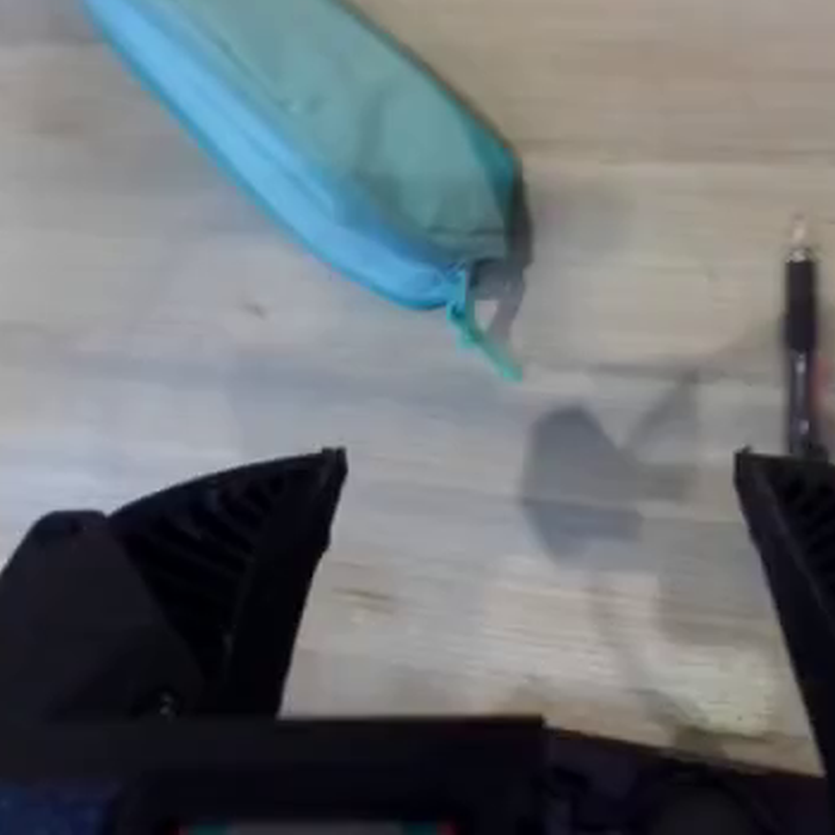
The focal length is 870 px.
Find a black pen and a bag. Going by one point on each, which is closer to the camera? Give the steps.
Black pen: pixel (800, 320), depth ≈ 33.7 cm
Bag: pixel (375, 168), depth ≈ 29.9 cm
Compare the depths: 29.9 < 33.7
Closer: bag
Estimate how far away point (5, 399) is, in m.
0.428
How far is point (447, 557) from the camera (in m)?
0.382
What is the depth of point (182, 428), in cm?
40.7
